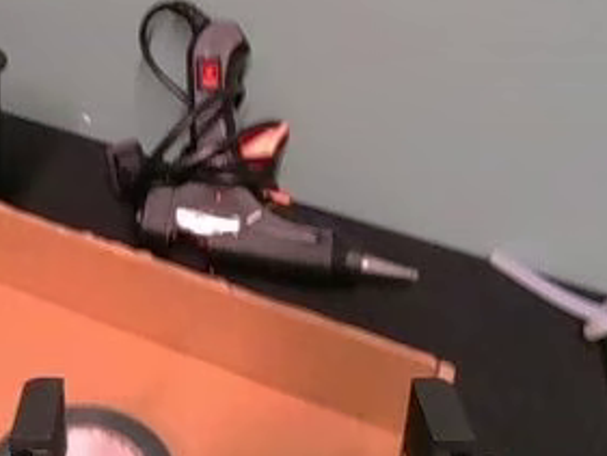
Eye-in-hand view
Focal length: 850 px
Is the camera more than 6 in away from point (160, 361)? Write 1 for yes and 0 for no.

1

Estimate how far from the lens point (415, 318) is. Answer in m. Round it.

roughly 0.38 m

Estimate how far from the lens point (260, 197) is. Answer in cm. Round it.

roughly 37 cm

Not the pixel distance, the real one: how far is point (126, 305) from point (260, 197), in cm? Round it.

roughly 8 cm

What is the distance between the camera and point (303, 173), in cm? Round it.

roughly 42 cm

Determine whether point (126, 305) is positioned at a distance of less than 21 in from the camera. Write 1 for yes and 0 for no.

1

